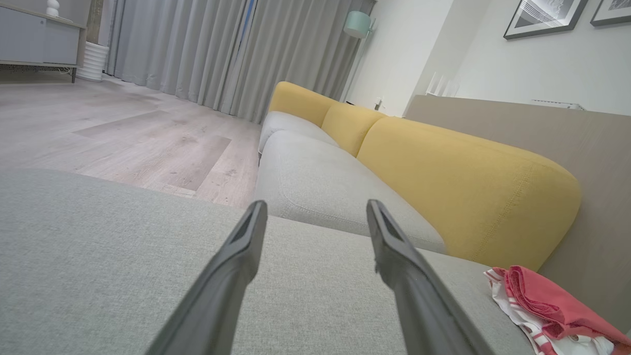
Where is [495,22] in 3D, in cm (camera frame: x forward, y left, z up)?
(167.3, -120.2, 103.8)

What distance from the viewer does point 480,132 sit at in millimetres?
1229

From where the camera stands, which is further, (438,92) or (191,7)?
(191,7)

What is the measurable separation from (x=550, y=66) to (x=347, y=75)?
2.655 metres

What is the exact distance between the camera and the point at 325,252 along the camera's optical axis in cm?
36.8

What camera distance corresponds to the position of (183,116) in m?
2.475

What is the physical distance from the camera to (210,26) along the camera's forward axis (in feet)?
10.371

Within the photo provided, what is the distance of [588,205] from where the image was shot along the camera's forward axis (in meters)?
0.742

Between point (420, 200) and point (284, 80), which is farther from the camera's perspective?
point (284, 80)

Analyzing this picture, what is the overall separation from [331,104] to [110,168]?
7.077ft

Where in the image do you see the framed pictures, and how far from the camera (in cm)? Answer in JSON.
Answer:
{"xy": [547, 12], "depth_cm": 130.7}

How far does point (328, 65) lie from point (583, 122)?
3.129 metres

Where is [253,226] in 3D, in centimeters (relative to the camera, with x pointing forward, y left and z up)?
(8.7, 2.2, -1.7)

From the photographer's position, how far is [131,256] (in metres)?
0.240

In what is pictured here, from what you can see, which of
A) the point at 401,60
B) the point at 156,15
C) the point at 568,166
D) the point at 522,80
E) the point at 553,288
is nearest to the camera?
the point at 553,288

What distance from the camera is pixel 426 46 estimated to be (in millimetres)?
1883

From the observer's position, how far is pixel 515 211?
69.1 cm

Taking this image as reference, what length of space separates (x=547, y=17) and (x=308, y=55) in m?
2.656
